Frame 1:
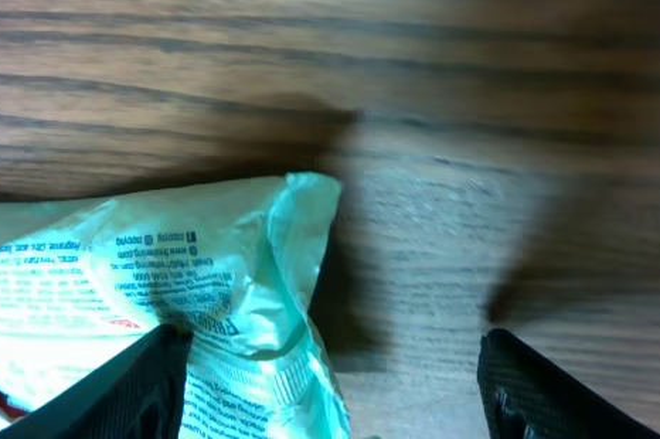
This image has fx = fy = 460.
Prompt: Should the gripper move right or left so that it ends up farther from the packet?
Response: right

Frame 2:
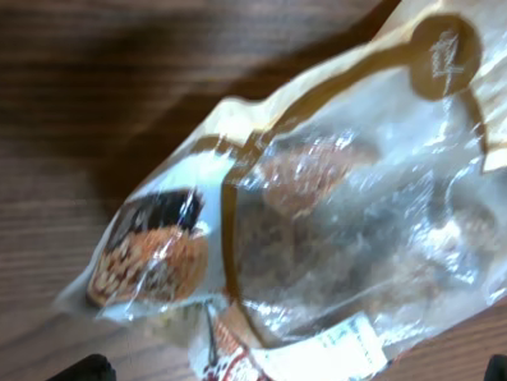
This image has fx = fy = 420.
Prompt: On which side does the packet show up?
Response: right

